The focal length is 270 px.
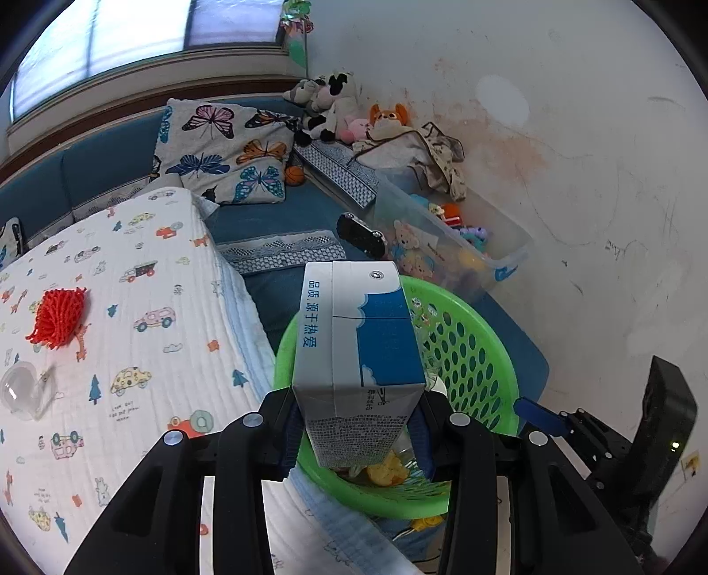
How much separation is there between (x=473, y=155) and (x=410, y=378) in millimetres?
885

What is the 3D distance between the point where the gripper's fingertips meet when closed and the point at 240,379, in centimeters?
13.5

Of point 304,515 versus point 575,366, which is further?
point 575,366

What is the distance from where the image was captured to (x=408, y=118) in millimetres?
849

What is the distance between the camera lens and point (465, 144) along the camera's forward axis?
0.726m

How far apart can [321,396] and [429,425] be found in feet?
0.117

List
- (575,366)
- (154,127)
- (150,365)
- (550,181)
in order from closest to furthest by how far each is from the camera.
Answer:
(150,365) < (550,181) < (575,366) < (154,127)

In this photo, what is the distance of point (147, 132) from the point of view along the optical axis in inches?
26.75

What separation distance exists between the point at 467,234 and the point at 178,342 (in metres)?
0.757

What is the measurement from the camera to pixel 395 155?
814 mm

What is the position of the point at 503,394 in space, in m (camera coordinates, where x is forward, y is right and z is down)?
(0.273, 0.177, 0.110)

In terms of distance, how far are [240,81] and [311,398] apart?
5.144 ft

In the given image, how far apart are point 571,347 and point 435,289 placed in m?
0.668

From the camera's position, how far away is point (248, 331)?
10.02 inches

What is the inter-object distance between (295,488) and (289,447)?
137 mm

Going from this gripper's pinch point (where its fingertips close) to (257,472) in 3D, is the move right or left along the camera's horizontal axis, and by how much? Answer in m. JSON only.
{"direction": "left", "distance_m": 0.025}

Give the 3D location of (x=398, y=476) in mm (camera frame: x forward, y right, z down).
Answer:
(295, 58, 224)

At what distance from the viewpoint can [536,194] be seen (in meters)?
0.607

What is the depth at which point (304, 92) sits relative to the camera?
948 mm

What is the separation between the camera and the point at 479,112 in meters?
0.631

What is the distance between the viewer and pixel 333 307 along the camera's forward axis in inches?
3.95

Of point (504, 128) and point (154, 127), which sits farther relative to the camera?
point (154, 127)

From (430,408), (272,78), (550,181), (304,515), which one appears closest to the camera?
(430,408)

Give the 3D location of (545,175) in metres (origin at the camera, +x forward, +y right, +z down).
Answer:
(0.559, 0.537, -0.349)

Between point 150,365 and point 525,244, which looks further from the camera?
point 525,244

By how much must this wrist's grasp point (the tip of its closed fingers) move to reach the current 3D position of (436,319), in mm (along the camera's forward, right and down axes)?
(222, 111, -10)

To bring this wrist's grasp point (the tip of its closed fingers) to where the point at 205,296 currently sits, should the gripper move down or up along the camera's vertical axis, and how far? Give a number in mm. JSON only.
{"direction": "up", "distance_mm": 40}
